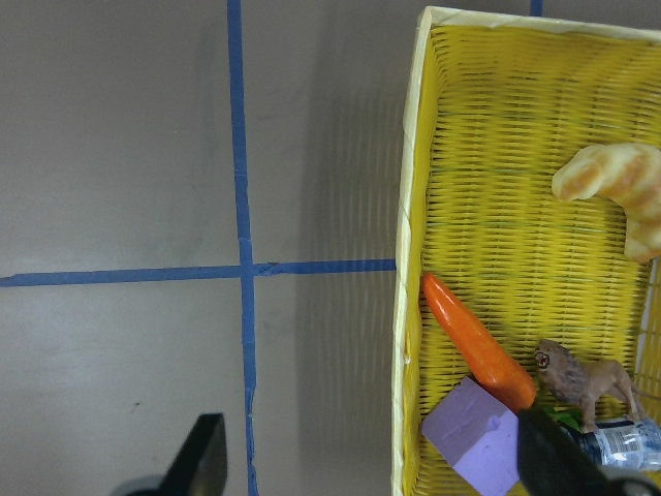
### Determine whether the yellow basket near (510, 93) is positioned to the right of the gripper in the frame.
yes

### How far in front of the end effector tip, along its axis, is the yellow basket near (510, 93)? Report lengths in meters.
About 0.24 m, forward only.

